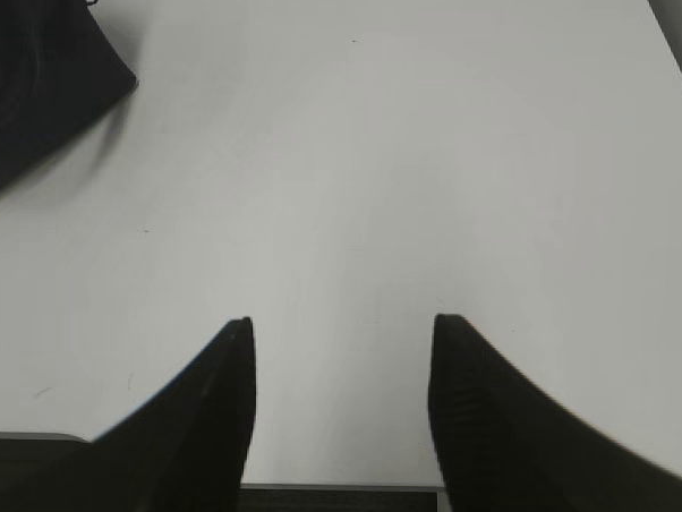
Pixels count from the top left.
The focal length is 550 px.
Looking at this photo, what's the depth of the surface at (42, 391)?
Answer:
The distance between the lens and the surface at (42, 391) is 34.6 centimetres.
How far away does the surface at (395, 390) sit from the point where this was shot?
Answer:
The z-distance from the camera to the surface at (395, 390) is 34.1 centimetres.
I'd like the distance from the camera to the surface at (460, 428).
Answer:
The scene depth at the surface at (460, 428) is 9.9 centimetres.
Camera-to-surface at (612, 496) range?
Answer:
The range from the camera to the surface at (612, 496) is 6.1 centimetres.
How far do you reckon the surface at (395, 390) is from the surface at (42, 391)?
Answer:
distance from the surface at (395, 390) to the surface at (42, 391) is roughly 21.5 centimetres
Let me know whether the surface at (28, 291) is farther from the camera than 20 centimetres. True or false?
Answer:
true
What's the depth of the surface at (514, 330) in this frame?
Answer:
Judging by eye, the surface at (514, 330) is 36.0 centimetres from the camera.
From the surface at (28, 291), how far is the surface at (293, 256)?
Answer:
The distance from the surface at (28, 291) to the surface at (293, 256) is 18.1 centimetres.
